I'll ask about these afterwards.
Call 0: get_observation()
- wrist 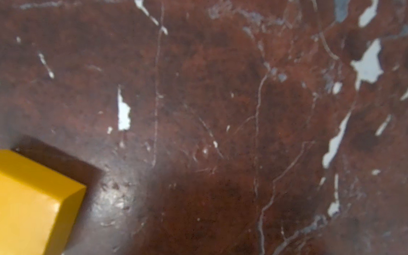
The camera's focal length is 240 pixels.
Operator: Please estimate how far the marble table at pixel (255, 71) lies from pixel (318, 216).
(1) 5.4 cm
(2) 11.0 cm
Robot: 1
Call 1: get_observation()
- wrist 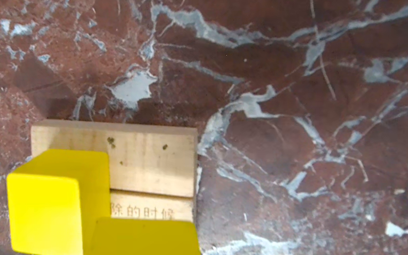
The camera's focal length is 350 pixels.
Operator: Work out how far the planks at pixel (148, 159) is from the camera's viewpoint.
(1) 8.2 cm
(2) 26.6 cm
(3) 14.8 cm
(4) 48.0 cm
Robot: 3
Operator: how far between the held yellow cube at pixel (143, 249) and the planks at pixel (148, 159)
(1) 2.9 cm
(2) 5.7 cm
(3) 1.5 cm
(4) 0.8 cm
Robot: 2
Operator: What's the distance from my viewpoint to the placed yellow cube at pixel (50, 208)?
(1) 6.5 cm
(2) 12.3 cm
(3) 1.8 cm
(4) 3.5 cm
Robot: 2
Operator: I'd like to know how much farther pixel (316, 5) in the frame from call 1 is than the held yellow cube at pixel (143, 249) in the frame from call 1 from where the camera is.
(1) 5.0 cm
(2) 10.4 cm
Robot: 1
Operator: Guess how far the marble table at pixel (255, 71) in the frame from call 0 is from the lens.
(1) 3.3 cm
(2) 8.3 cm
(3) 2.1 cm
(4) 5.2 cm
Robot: 2
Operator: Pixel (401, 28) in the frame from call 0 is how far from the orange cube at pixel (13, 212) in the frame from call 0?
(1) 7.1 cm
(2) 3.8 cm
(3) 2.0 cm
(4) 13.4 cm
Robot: 4
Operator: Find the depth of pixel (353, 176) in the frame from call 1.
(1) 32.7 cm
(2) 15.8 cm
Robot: 2
